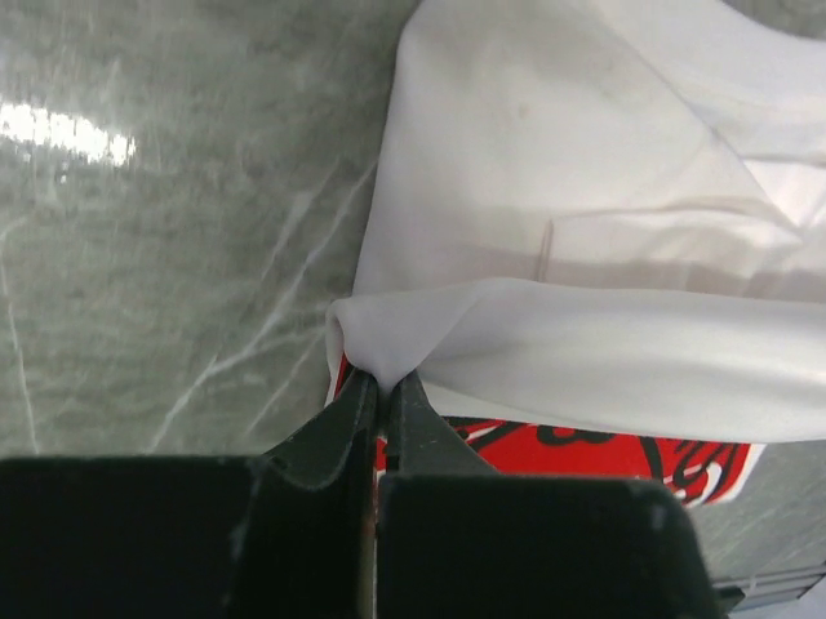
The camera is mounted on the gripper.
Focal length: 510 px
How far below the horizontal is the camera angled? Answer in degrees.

51 deg.

